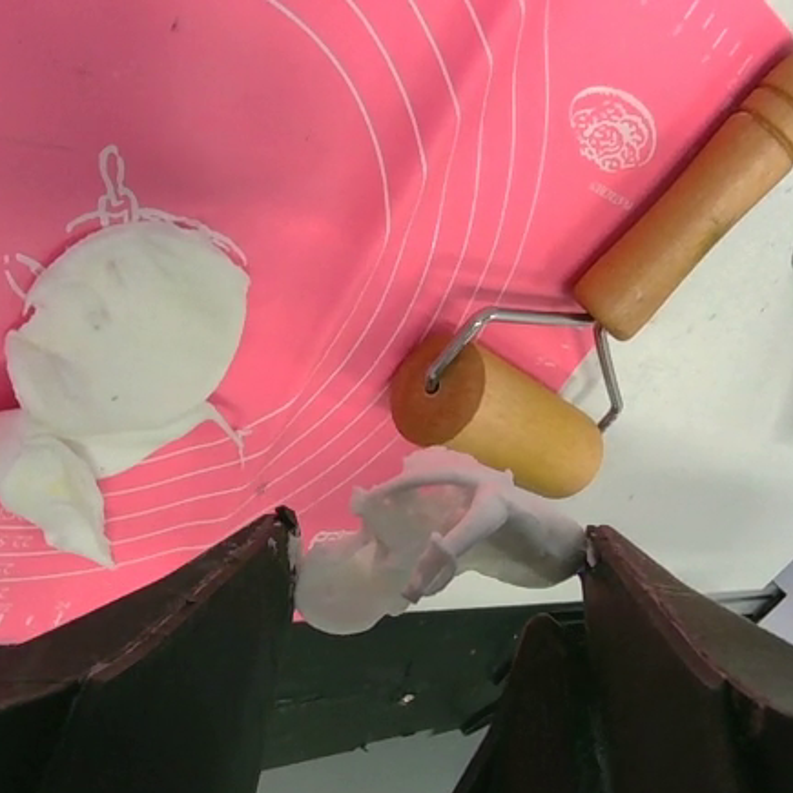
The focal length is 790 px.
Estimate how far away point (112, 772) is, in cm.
7.4
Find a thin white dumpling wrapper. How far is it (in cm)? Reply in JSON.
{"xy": [123, 350], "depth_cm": 21.1}
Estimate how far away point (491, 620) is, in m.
0.475
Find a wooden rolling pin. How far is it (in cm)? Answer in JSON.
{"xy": [788, 113], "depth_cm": 26.0}
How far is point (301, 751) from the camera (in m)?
0.458
